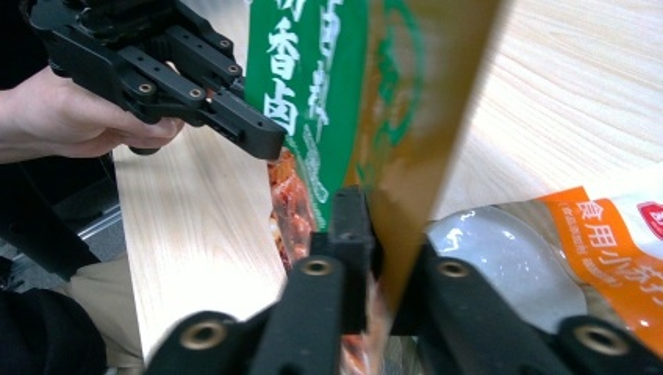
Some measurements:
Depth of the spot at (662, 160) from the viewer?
21.5 cm
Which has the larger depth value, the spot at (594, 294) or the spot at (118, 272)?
the spot at (118, 272)
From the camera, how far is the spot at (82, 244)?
51.7 cm
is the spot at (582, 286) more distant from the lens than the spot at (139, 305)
no
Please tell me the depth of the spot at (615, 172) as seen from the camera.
21.7 cm
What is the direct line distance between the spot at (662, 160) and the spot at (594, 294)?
12.9 cm
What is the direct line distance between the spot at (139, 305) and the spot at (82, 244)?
36.5 cm
